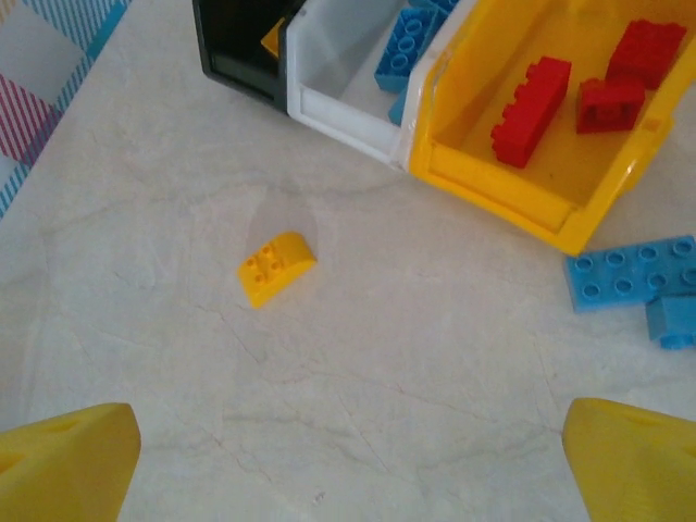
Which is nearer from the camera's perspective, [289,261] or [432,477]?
[432,477]

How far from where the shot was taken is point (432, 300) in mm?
293

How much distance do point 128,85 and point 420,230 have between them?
0.405m

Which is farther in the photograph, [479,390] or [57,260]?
[57,260]

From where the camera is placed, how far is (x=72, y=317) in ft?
1.391

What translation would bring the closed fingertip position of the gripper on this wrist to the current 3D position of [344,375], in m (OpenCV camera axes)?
(-0.001, 0.045, 0.209)

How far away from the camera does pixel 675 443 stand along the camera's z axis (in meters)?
0.069

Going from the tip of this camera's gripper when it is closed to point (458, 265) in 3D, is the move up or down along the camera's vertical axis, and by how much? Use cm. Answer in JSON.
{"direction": "up", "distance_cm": 3.3}

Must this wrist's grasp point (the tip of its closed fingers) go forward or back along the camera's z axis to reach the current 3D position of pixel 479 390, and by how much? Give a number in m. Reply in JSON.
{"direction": "forward", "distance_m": 0.173}

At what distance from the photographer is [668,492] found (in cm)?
6.5

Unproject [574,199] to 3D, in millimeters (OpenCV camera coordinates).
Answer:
(148, -40, 271)

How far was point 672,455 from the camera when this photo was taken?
6.6 cm

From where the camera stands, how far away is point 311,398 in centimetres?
30.6

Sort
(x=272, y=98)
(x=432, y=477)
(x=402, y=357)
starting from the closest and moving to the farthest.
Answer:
(x=432, y=477)
(x=402, y=357)
(x=272, y=98)

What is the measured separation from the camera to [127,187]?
0.448m

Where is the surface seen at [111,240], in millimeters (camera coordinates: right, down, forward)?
(-237, -22, 434)

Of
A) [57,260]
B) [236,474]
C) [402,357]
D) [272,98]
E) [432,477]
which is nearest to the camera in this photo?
[432,477]

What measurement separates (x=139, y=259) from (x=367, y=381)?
25.7cm

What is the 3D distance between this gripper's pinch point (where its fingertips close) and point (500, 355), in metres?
0.201

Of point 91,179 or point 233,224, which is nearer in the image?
point 233,224

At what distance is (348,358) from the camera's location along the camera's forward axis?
0.304 m

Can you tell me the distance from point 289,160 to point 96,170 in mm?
253

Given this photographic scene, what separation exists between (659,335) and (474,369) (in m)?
0.100

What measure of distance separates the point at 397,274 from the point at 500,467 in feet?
0.449

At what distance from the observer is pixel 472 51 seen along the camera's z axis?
256 mm

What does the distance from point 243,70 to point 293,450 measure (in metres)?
0.313

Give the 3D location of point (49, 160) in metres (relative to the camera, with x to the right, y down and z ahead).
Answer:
(-0.359, -0.125, 0.518)
